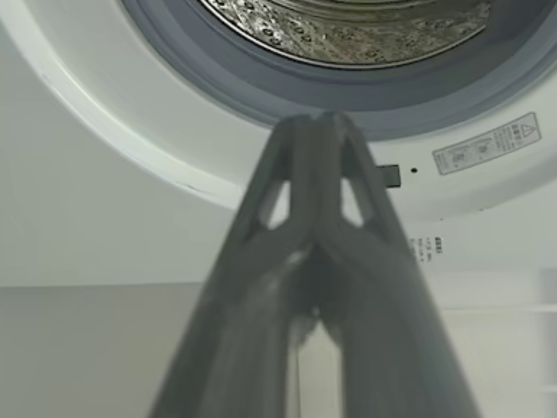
> Give the depth of the spot at pixel x=528, y=303 relative to the camera.
roughly 1.97 m
> Give the depth of the spot at pixel x=478, y=321 relative to the camera.
roughly 2.01 m
> Give the depth of the spot at pixel x=528, y=210 relative to the camera.
roughly 0.55 m
